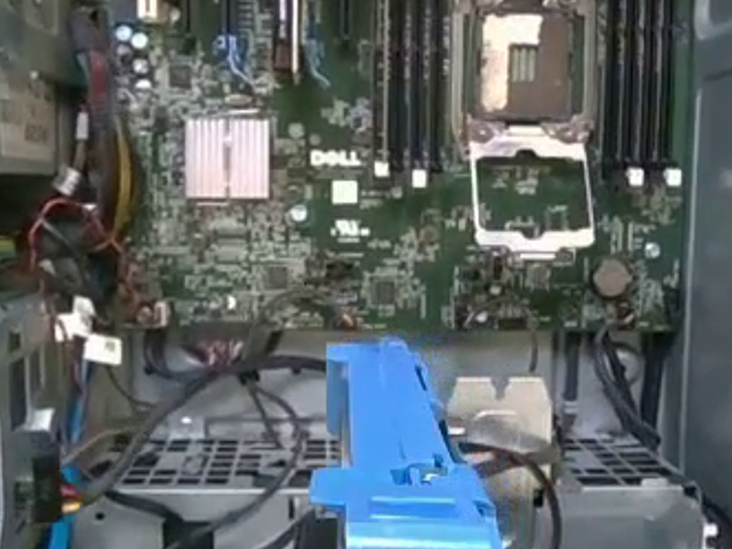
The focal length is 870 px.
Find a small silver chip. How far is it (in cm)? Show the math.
Pixel: (225, 148)
Endpoints: (186, 158), (270, 158)
Size in pixels = 270 - 186 = 84 px
True size ~ 4.4 cm
Depth = focal length * true size / size in pixels = 870 * 4.4 / 84 = 45.6 cm
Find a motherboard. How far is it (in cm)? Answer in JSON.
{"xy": [393, 5], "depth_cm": 45.6}
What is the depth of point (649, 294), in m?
0.482
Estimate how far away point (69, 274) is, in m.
0.420
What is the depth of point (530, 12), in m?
0.461
